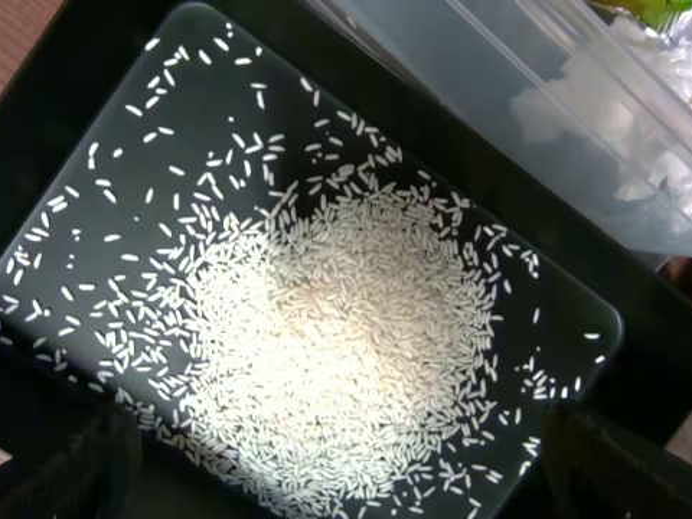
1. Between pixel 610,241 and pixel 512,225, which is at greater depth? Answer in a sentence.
The more distant is pixel 512,225.
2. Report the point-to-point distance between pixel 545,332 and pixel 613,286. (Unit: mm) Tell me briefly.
Around 35 millimetres, point to point.
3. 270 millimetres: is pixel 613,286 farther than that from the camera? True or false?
False
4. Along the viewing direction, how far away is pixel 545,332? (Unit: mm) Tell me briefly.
About 215 millimetres.
